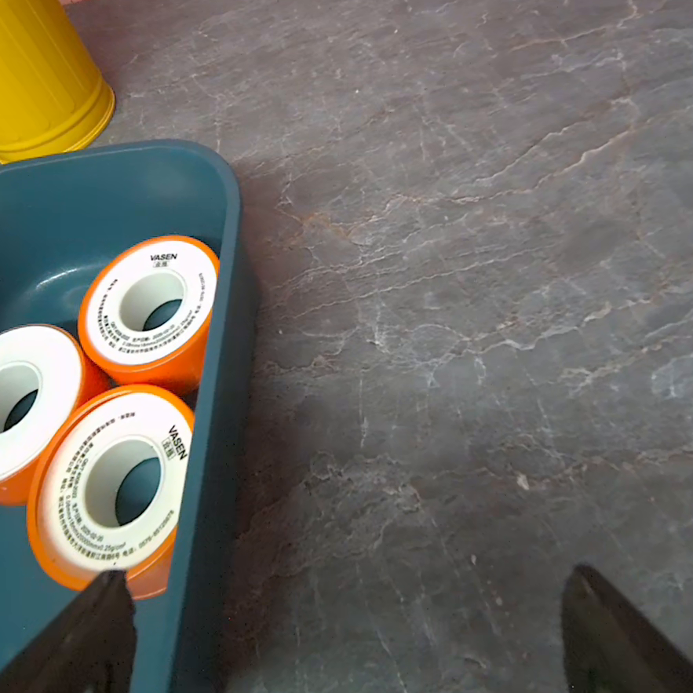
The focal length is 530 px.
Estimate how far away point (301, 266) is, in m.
0.273
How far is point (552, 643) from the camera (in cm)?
17.2
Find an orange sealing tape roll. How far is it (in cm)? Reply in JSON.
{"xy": [162, 272], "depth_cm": 25.2}
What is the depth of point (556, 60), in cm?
32.1
